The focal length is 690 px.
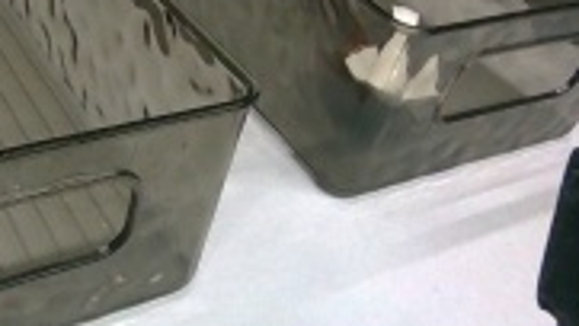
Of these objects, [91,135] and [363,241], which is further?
[363,241]

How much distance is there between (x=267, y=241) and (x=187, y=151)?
8.4 centimetres

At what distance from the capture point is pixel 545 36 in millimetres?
284

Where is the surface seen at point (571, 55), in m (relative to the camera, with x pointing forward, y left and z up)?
(0.353, -0.125, 0.050)

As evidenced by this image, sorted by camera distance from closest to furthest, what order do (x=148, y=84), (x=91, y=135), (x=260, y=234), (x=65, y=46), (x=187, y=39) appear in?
(x=91, y=135)
(x=187, y=39)
(x=148, y=84)
(x=260, y=234)
(x=65, y=46)

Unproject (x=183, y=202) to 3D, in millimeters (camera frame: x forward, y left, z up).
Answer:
(191, 30, -11)

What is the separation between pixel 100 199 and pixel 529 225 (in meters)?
0.17

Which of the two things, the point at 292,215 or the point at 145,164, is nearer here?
the point at 145,164

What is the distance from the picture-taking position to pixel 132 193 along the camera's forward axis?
17.4cm

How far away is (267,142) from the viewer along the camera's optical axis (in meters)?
0.29

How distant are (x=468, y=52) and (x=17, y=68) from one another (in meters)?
0.18

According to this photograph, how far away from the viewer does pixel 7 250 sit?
211mm

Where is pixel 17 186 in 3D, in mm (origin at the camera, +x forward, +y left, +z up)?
(145, 60, -5)

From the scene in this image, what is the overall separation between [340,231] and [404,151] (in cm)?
4.1

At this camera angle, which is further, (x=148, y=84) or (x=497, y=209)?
(x=497, y=209)

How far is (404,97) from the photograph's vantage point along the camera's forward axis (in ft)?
0.83

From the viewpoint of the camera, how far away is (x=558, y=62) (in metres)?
0.36

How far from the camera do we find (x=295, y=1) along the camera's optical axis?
0.27 metres

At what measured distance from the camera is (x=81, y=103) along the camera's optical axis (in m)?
0.27

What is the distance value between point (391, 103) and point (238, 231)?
70mm

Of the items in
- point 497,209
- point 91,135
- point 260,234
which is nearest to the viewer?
point 91,135

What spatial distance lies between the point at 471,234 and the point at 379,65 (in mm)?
83

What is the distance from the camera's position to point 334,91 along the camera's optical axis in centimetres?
26.5
